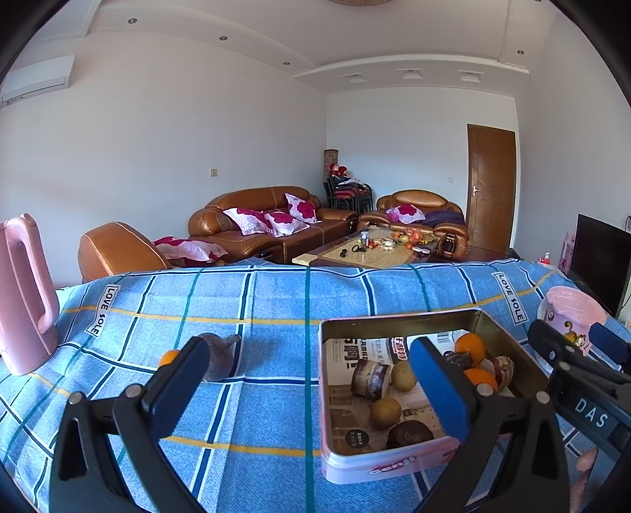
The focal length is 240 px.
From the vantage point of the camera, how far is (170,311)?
0.277m

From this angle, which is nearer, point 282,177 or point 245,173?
point 245,173

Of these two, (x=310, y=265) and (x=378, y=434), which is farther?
(x=310, y=265)

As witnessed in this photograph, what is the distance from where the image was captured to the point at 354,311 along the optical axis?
0.281 meters

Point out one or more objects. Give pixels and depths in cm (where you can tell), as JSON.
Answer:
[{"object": "small orange", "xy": [168, 357]}, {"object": "blue checked cloth", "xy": [245, 418], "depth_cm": 17.1}]

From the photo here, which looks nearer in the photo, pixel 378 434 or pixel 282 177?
pixel 378 434

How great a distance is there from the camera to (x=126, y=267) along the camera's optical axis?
2.613ft

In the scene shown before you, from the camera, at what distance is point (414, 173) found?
3530 millimetres

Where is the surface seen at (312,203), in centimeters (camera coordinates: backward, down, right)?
(-347.6, -98.7, 6.6)

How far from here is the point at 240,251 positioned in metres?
1.807

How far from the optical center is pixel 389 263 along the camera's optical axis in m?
1.423

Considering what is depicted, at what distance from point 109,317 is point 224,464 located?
0.271 m

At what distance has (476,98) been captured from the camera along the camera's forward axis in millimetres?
2493

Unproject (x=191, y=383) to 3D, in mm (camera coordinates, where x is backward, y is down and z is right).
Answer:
(-82, 46, -48)

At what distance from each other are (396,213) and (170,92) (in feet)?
10.390

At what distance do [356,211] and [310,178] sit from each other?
0.964 metres

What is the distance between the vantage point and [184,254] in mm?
1229

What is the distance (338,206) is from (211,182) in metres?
2.065
